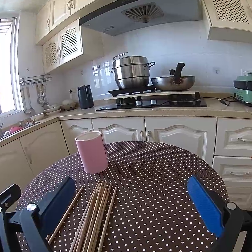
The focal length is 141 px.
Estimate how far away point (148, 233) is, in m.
0.20
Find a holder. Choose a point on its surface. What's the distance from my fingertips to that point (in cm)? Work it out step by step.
Where the fingertips would meet: pixel (132, 176), depth ≈ 12.9 cm
Holder: pixel (91, 152), depth ≈ 38.3 cm
Ahead = object depth - fingertip depth = 38.3 - 12.9 = 25.4 cm
Right of the fingertips ≈ -11.4 cm
Down from the fingertips ≈ 0.5 cm
Straight-line distance = √(ahead² + right² + down²) = √(25.4² + (-11.4)² + 0.5²) = 27.8 cm
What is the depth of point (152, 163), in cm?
42.1
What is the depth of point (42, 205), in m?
0.07
